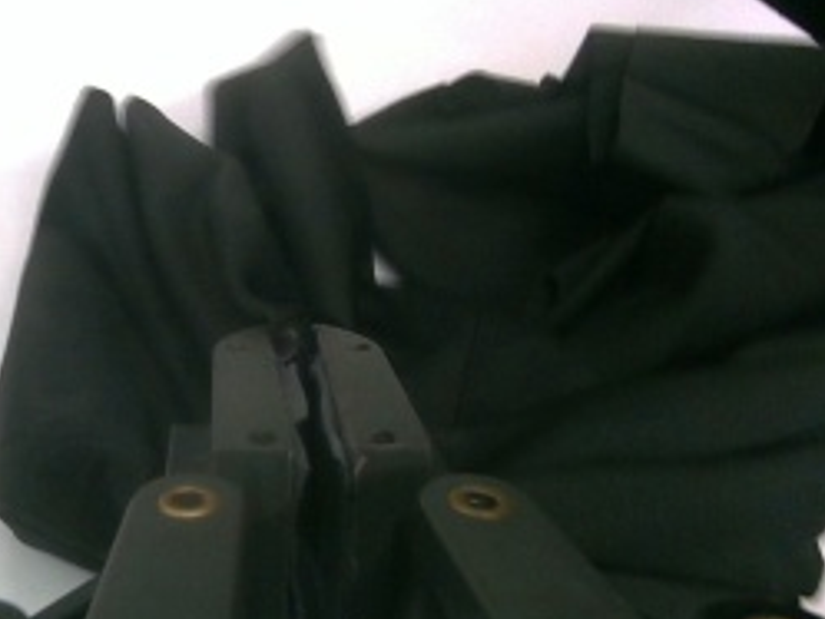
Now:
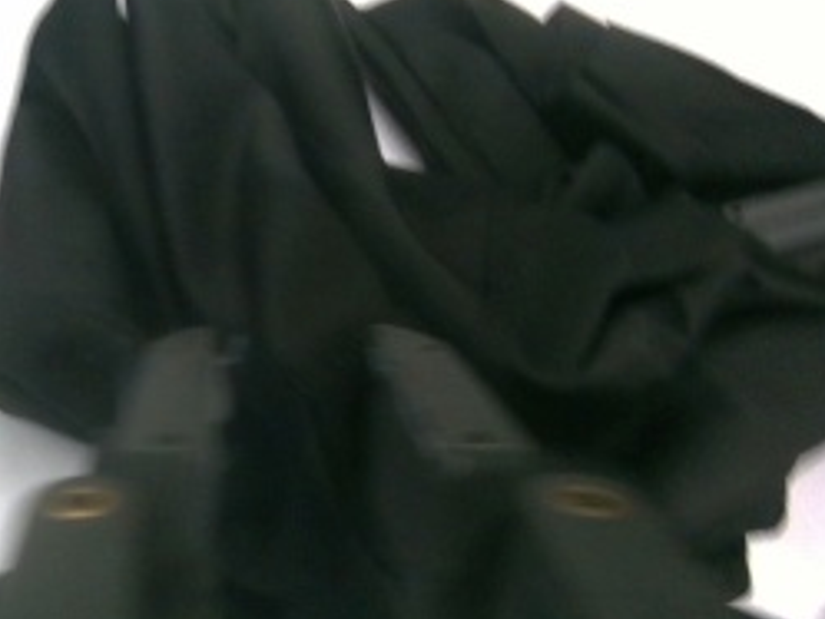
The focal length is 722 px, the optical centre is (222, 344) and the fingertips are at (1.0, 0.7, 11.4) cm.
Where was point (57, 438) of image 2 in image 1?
[70, 568]
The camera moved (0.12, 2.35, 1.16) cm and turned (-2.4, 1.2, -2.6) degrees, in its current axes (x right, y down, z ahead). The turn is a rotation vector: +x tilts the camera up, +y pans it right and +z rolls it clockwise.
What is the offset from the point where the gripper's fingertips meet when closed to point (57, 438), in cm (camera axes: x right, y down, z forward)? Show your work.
Match in image 1: (70, 568)
Lens distortion: small
With the camera's turn undone = (70, 568) rotated by (2.4, -1.2, 2.6) degrees = (47, 529)
Disparity in y = 529 - 438 = 91 px
Pixels from centre = 529 - 344 = 185 px
Depth = (focal length × move down - pixels from centre × move ahead) / disparity = (722 × 2.35 - 185 × 1.16) / 91 = (1696.7 - 214.6) / 91 = 1482.1 / 91 = 16.3 cm
Right of the camera = (x - centre x) × depth / focal length = (57 - 222) × 16.3 / 722 = -3.7 cm
Down from the camera = (y - centre y) × depth / focal length = (438 - 344) × 16.3 / 722 = 2.1 cm
Offset = (right, down, depth) - fingertips = (-3.7, 2.1, 16.3) - (1.0, 0.7, 11.4) = (-4.7, 1.4, 4.9) cm
Between the fingers? no
